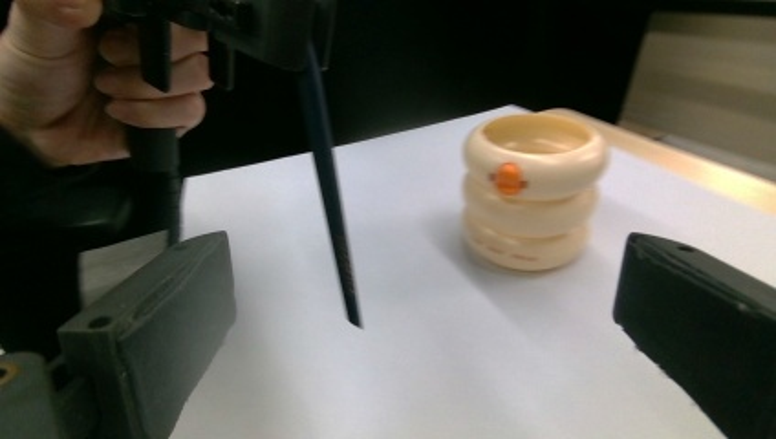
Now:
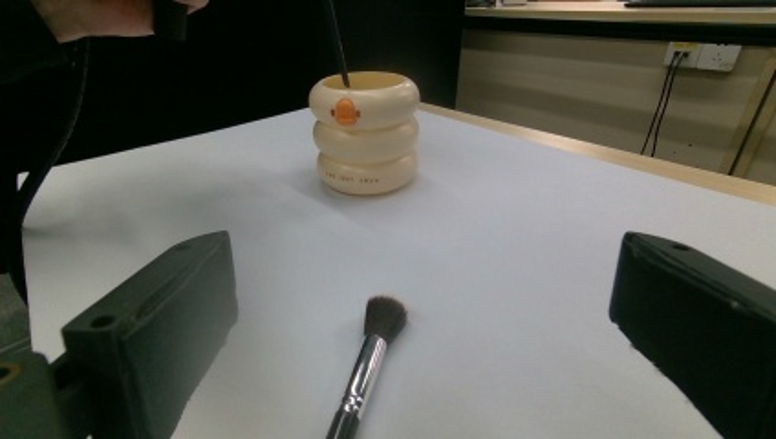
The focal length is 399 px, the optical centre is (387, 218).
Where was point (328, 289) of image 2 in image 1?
[458, 419]
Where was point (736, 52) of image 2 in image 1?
out of view
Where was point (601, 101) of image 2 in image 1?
out of view
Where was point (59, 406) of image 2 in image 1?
on the gripper
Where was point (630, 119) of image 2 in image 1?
out of view
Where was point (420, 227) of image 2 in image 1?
[584, 339]
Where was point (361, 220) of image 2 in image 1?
[507, 309]
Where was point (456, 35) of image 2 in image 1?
[643, 20]
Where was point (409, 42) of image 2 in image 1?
[580, 31]
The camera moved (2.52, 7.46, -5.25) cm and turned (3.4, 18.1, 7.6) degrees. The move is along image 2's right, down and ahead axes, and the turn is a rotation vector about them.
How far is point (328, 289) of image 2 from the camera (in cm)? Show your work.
In image 1: (458, 419)
Lens distortion: small
Corrected for the turn = (458, 419) rotated by (-3.4, -18.1, -7.6) degrees = (360, 443)
Parallax in y = 443 − 289 = 154 px
Pixels from centre = 443 − 218 = 225 px
Depth = (focal length × move down − pixels from centre × move ahead) / parallax = (399 × 7.46 − 225 × (-5.25)) / 154 = (2976.54 − (-1181.25)) / 154 = 4157.79 / 154 = 27.0 cm
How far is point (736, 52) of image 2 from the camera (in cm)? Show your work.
In image 1: out of view, so can't triangulate
Estimated depth ≈ 111.0 cm
